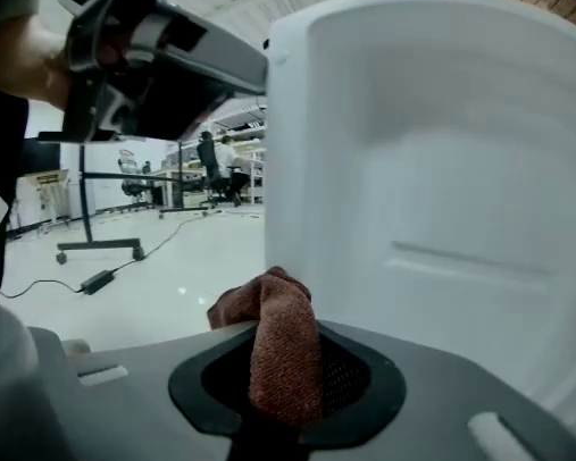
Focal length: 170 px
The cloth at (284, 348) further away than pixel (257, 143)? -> no
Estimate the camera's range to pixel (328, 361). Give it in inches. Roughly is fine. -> 3
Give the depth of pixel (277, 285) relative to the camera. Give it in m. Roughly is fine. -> 0.10
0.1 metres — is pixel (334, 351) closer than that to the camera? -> yes
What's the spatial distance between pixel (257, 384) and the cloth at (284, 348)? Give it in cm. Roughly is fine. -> 2
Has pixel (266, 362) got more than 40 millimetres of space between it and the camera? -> yes
